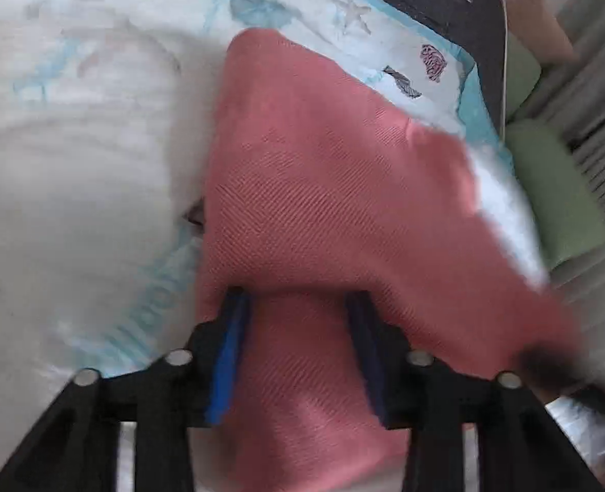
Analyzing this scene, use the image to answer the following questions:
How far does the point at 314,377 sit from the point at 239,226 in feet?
0.194

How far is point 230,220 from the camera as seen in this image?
113mm

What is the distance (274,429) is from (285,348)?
1.10 inches

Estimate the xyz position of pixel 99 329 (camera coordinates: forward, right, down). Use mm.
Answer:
(87, -67, 29)

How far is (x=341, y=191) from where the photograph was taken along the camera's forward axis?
0.139 meters

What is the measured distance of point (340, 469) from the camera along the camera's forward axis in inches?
3.37

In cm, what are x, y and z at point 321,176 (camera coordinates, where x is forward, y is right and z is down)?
(13.8, 0.8, -3.1)

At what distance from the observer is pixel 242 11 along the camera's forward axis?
1.190 ft

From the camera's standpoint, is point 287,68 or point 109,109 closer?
point 109,109

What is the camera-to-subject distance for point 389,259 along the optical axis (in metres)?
0.134

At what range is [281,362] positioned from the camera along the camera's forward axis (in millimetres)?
99

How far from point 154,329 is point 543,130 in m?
1.258

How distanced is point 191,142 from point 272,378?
0.385ft

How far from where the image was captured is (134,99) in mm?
141

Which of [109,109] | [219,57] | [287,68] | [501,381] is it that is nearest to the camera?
[501,381]

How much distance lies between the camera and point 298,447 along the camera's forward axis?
84 mm

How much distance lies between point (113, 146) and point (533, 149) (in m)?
1.142

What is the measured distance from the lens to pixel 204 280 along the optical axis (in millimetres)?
110

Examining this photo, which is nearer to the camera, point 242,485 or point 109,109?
point 242,485

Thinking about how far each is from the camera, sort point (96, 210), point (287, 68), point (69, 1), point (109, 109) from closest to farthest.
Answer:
point (96, 210) < point (109, 109) < point (287, 68) < point (69, 1)

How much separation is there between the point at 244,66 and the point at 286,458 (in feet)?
0.612

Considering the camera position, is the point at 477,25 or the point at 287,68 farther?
the point at 477,25

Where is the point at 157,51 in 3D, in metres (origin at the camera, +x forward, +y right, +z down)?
(0.170, -0.101, -0.133)
